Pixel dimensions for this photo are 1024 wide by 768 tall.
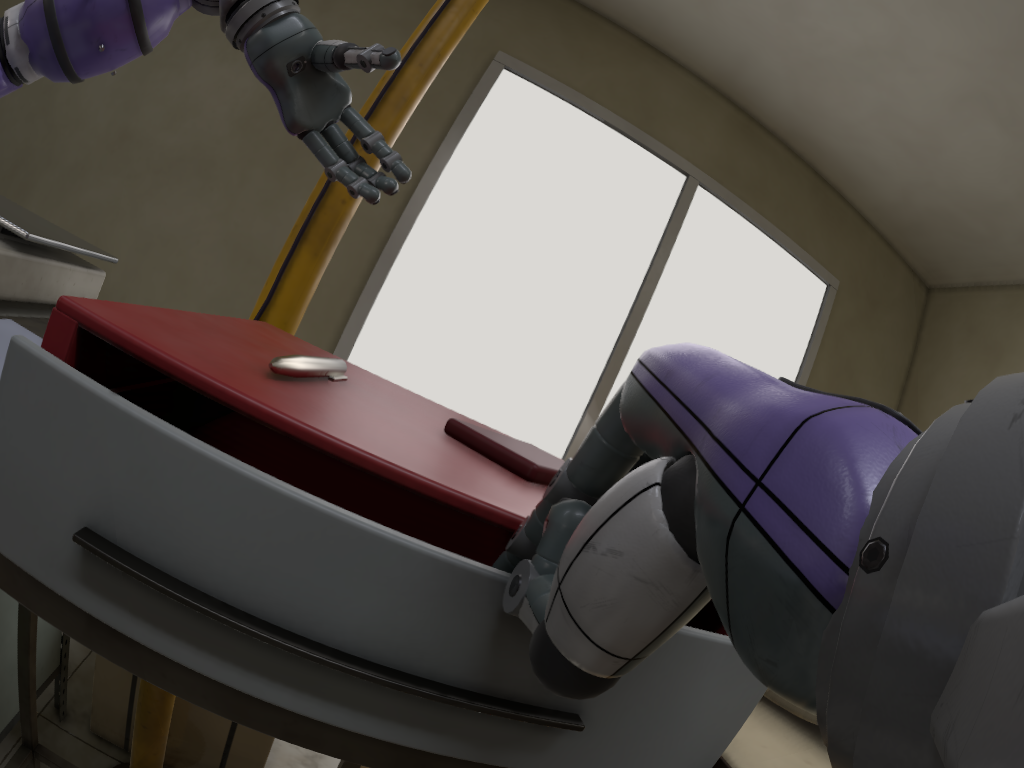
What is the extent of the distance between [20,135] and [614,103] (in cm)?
248.5

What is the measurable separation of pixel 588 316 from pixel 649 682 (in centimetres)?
170.7

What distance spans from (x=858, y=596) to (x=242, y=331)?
1.213 ft

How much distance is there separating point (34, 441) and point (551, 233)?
1767 mm

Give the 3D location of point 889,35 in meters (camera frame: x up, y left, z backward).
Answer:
(1.138, -1.233, -1.093)

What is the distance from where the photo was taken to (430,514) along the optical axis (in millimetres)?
431

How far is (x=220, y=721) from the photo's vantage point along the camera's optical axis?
0.78m

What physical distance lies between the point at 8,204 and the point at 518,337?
1.51 meters

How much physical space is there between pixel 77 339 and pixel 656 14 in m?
2.17

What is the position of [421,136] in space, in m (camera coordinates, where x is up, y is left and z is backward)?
(0.866, 0.317, -1.650)

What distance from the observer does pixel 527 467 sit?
28.9 centimetres

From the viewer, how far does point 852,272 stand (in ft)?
6.95

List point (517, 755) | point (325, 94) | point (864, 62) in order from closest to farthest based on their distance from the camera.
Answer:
point (517, 755)
point (325, 94)
point (864, 62)

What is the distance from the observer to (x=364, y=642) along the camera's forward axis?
14.2 cm

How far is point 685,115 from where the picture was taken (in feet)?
6.10

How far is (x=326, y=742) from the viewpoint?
0.557 ft

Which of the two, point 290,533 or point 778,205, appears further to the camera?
point 778,205

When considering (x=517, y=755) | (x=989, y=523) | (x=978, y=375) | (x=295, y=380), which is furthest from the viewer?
(x=978, y=375)

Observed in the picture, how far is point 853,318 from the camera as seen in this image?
7.016ft

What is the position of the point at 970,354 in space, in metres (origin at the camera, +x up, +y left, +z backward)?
(0.150, -2.329, -1.896)

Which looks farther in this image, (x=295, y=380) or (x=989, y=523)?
(x=295, y=380)

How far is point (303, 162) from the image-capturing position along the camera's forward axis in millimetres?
1570

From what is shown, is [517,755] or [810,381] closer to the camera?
[517,755]
